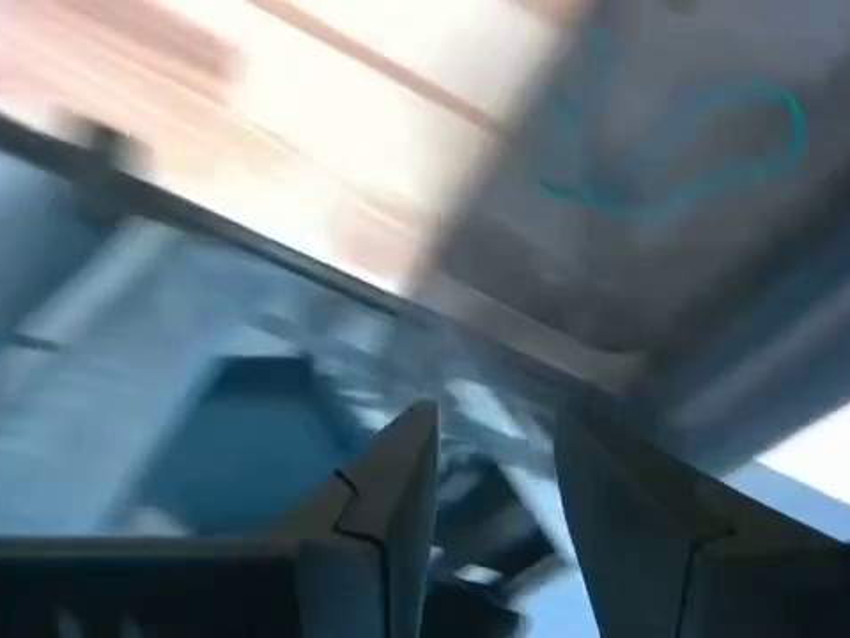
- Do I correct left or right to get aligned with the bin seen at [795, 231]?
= right
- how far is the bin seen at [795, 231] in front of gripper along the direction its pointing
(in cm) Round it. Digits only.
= 14
